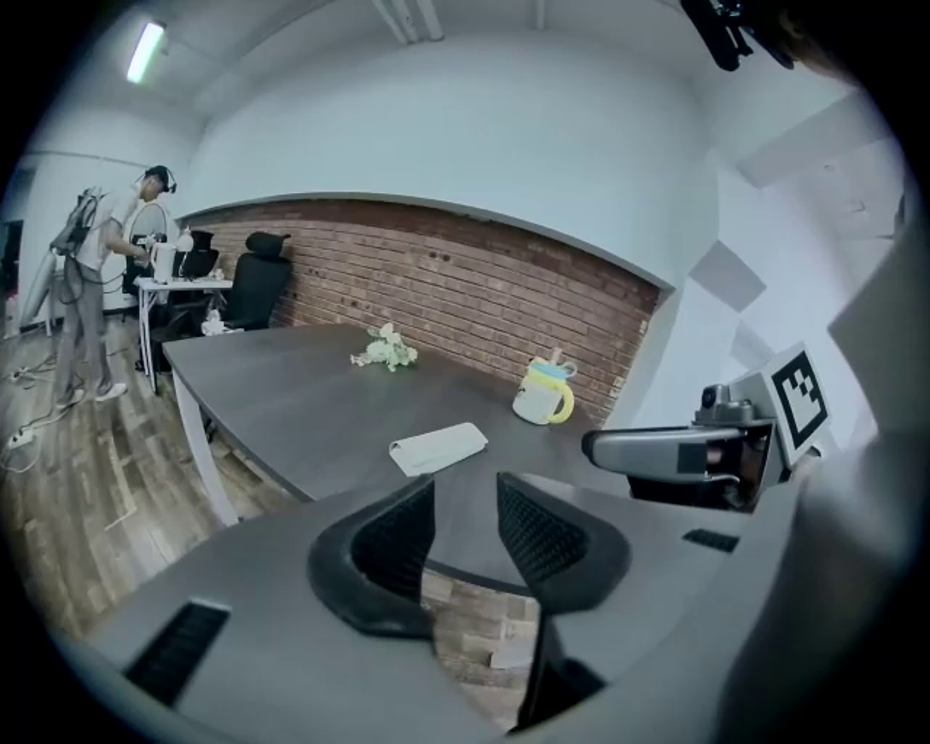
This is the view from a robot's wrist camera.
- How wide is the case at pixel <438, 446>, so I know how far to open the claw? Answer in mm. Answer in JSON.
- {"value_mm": 62}
